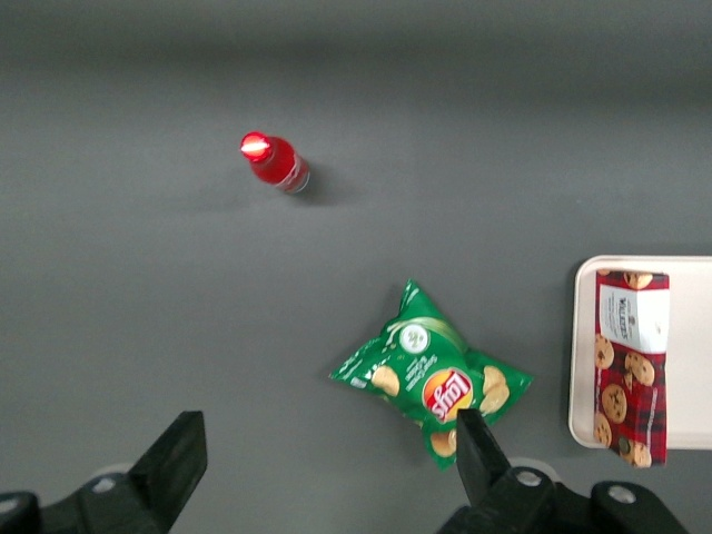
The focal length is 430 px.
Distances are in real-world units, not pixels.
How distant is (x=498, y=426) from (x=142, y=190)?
0.60 meters

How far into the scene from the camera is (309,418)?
60.2 centimetres

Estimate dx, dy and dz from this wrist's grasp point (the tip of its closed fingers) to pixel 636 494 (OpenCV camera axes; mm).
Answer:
(73, -4, -70)

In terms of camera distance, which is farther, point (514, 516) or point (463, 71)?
point (463, 71)

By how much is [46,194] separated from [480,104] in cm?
59.7

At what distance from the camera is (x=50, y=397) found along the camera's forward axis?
602mm

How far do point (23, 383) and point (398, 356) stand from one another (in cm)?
52.6

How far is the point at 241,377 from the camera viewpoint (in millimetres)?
598

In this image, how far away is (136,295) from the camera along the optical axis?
590mm

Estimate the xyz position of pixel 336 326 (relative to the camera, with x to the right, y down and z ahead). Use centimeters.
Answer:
(-3.1, 7.3, 59.2)

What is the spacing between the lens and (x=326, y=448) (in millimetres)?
607

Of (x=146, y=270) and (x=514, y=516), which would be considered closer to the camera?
(x=514, y=516)

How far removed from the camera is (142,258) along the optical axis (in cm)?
58.9

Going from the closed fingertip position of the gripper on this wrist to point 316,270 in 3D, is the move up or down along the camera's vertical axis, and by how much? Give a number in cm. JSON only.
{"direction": "up", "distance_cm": 5.5}

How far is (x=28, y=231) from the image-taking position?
587mm

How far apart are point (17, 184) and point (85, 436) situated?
1.188 ft

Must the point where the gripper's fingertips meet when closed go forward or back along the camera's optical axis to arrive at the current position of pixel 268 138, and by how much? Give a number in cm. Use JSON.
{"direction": "forward", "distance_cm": 25.3}

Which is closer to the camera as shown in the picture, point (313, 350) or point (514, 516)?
point (514, 516)

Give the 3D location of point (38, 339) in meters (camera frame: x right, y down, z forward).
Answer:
(-0.446, 0.093, 0.596)

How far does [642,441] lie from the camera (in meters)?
0.49

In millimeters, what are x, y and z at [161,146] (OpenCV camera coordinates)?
(-265, -170, 578)

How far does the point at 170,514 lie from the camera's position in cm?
12.2

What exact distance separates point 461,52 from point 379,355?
1.336 feet

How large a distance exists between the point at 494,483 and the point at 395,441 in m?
0.53

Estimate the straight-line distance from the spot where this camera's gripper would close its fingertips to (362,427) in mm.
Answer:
470
